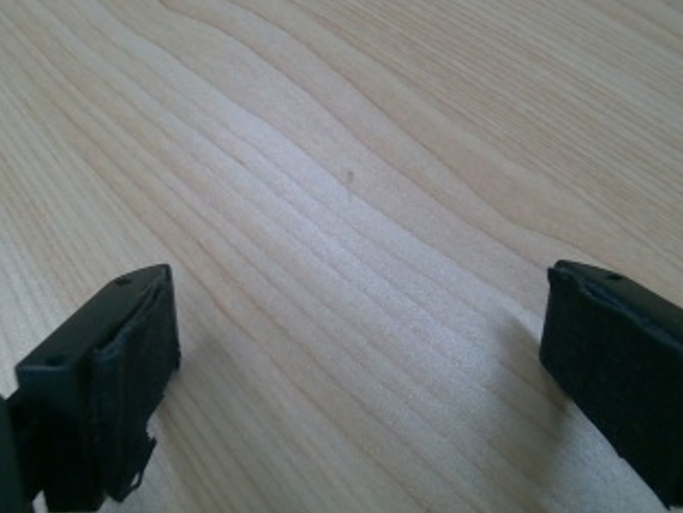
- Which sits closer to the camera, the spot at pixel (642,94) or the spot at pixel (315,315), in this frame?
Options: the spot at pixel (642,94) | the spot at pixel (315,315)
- the spot at pixel (315,315)
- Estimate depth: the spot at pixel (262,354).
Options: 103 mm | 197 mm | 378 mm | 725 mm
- 103 mm
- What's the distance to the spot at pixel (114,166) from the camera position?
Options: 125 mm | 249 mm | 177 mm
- 125 mm
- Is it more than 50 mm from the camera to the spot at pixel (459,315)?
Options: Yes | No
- Yes
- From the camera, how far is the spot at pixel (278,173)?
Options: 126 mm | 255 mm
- 126 mm
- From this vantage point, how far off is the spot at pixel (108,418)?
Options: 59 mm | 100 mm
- 59 mm
